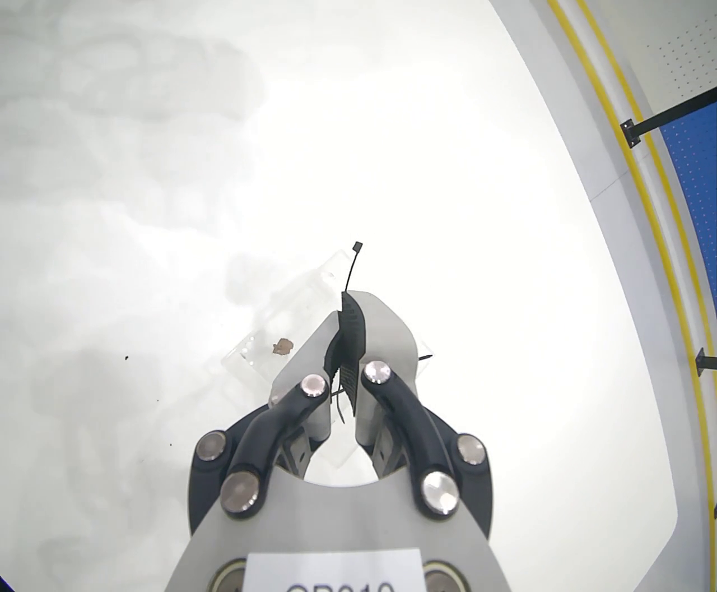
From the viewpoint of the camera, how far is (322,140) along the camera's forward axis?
0.207 metres

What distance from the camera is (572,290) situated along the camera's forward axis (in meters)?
0.281

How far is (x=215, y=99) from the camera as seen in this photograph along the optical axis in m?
0.185

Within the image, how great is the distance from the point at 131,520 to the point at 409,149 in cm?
33.0

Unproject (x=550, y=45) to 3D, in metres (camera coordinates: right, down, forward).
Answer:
(0.945, -1.148, 1.193)

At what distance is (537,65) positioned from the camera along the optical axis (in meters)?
1.167

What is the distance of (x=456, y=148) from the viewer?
0.244m

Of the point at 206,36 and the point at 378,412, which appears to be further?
the point at 206,36

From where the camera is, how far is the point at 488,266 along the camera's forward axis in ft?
0.819

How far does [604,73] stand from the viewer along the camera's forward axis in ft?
4.097

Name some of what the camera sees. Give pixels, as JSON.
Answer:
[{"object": "zip tie", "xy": [352, 269]}]

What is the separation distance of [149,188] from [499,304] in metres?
0.289

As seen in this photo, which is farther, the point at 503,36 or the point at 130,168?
the point at 503,36

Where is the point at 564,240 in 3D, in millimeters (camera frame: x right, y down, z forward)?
(224, -49, 281)

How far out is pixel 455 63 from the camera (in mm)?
248

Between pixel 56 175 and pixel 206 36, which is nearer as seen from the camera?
pixel 56 175

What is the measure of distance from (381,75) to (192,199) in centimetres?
18.2

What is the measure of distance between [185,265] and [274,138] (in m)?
0.109
